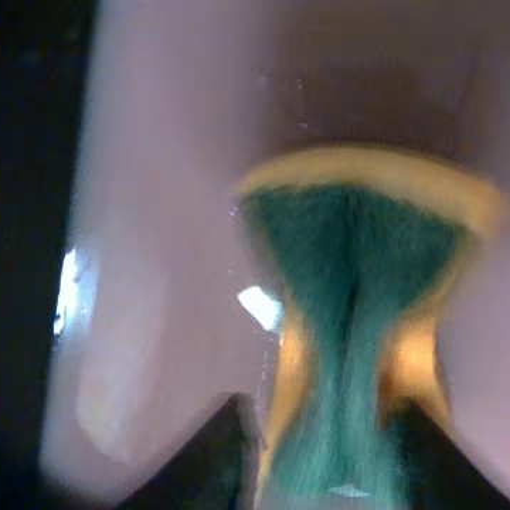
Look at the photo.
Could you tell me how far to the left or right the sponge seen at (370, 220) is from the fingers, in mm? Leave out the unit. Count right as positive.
10
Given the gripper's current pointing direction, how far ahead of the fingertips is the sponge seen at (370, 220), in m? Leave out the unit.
0.014
